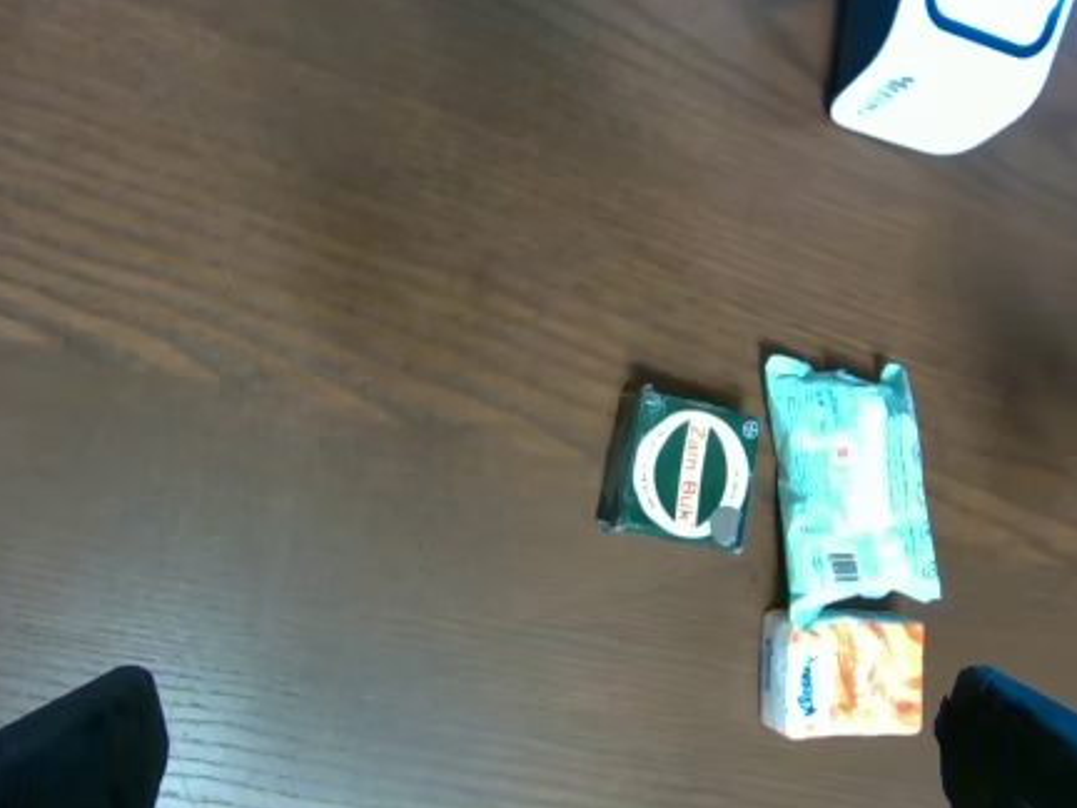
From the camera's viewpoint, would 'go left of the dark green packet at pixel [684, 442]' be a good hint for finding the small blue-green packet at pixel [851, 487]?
No
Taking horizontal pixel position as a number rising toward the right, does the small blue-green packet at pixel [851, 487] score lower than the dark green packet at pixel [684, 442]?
No
